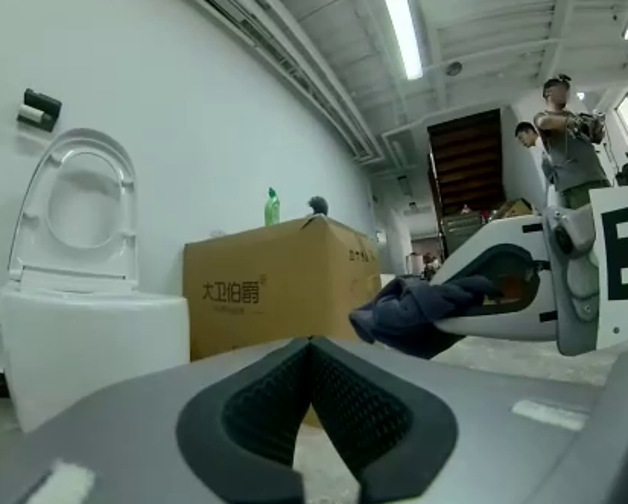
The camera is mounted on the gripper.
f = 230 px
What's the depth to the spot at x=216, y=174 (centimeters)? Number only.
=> 127.8
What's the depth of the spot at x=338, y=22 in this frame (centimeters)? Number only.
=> 160.6
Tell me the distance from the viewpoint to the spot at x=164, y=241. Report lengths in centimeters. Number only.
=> 97.8
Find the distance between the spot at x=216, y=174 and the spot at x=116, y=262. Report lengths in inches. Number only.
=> 34.6
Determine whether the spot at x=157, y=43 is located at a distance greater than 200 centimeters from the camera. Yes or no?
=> No
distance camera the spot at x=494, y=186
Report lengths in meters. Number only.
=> 3.667
